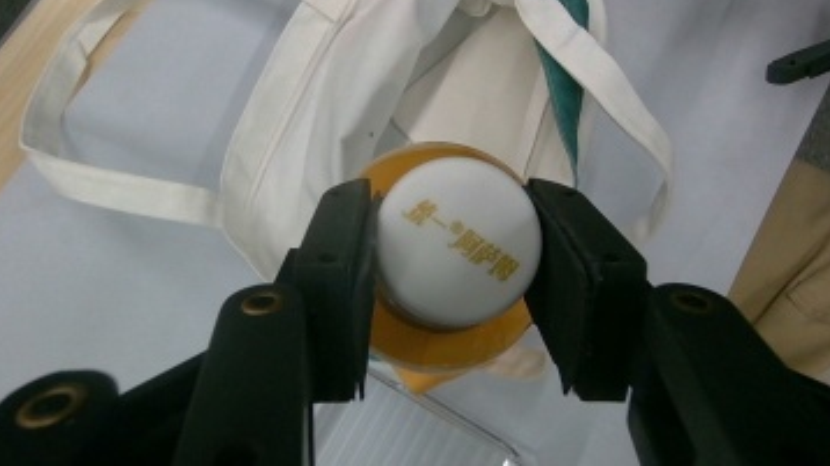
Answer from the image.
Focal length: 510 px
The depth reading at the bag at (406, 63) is 12.4 inches.
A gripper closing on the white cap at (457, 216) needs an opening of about 1.2 inches.
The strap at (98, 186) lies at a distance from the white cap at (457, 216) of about 11.2 inches.
